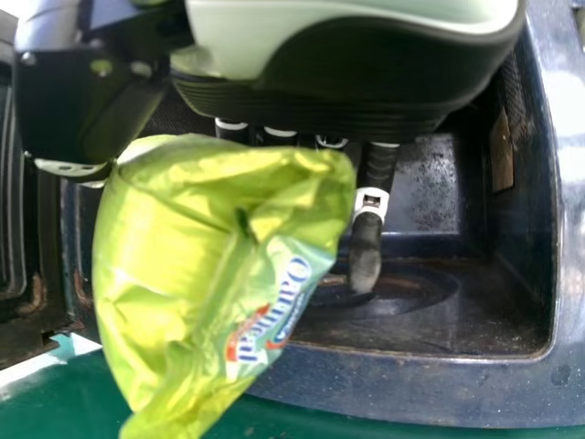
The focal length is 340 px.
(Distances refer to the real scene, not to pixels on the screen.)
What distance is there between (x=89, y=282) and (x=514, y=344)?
0.262m

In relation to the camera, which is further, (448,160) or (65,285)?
(448,160)

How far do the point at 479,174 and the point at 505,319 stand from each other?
25.7cm

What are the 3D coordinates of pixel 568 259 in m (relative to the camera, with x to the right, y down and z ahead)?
(0.105, 0.024, 0.105)

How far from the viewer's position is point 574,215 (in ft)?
0.346

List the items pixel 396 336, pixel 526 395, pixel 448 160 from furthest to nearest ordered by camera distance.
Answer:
1. pixel 448 160
2. pixel 396 336
3. pixel 526 395

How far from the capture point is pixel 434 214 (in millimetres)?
417

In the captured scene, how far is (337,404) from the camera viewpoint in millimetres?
143

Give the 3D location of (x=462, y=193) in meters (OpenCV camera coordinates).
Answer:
(0.200, -0.006, 0.393)

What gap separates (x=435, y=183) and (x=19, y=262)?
449mm

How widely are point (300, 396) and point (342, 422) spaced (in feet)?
0.083

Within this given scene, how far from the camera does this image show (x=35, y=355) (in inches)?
6.80

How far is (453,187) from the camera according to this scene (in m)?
0.406

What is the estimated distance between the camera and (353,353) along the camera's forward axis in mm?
140

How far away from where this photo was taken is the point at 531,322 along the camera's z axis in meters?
0.132

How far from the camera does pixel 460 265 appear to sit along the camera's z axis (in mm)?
331

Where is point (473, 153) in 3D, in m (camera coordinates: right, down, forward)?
(0.208, -0.055, 0.376)

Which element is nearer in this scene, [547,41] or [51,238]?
[547,41]

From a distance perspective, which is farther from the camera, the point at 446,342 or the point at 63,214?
the point at 63,214

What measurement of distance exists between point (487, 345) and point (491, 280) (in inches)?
5.36

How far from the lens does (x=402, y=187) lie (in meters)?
0.437

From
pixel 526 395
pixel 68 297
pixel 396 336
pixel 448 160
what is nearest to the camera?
pixel 526 395

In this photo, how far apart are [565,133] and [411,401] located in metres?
0.131
